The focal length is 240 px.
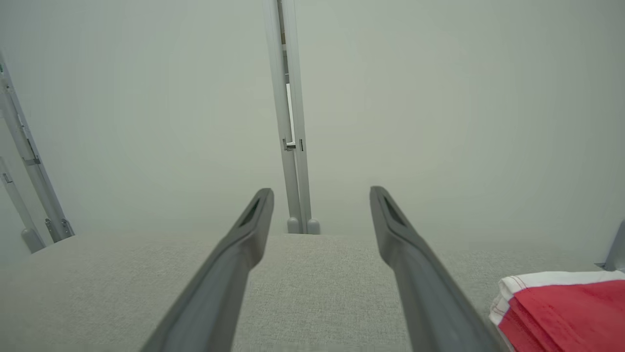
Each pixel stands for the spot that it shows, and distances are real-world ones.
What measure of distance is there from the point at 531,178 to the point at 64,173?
1.59 metres

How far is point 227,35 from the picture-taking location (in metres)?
0.65

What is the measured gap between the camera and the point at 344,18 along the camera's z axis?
59.0cm

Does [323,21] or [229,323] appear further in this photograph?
[323,21]

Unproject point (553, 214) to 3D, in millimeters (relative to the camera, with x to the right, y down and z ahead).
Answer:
(677, 111, 646)

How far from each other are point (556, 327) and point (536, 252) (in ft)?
0.81

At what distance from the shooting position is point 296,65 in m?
0.64

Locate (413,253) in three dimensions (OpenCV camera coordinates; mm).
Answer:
(31, 24, 72)

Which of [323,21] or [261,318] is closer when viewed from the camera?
[261,318]

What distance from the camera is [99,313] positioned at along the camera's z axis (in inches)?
12.10

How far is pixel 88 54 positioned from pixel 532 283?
3.834ft

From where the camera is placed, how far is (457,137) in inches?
24.79

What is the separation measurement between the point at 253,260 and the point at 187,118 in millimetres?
788

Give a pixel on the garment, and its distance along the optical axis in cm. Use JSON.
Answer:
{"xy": [561, 308], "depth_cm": 19.5}

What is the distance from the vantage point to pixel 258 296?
0.32 m

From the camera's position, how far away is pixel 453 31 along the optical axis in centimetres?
55.8

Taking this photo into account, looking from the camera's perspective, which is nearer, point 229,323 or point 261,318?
point 229,323

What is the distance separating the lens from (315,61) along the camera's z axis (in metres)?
0.63
